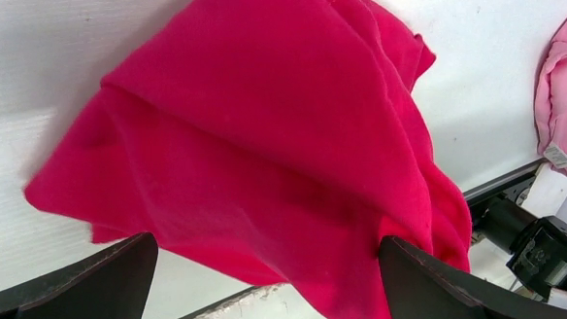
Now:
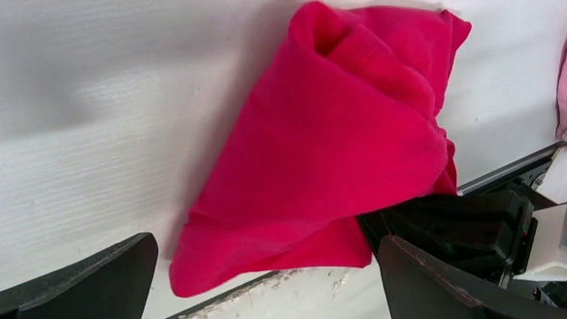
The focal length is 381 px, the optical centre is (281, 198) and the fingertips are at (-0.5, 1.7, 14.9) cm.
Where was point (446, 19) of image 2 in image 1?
[417, 40]
